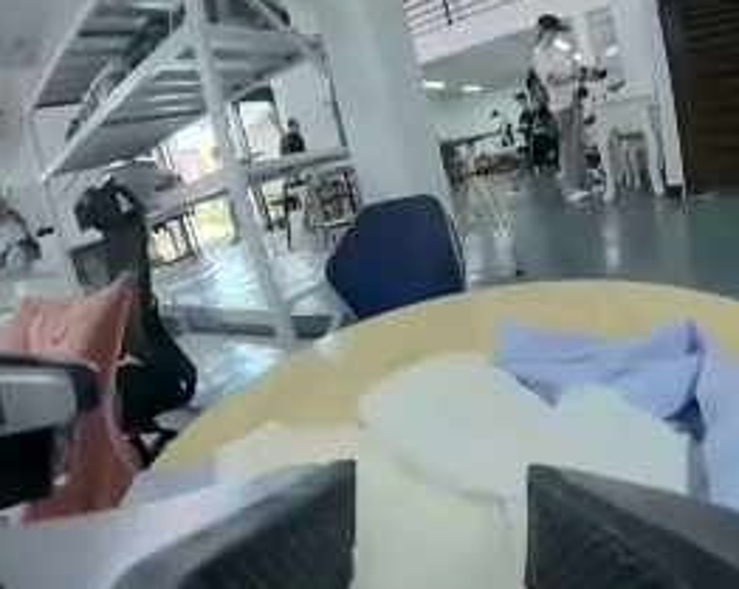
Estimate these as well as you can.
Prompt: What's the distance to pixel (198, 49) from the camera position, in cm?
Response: 101.7cm

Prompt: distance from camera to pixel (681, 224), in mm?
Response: 1900mm

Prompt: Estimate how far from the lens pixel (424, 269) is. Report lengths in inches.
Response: 45.1in

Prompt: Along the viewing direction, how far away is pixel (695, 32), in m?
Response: 3.191m

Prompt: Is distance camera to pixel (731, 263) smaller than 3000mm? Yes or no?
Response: Yes

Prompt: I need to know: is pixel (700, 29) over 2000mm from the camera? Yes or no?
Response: Yes

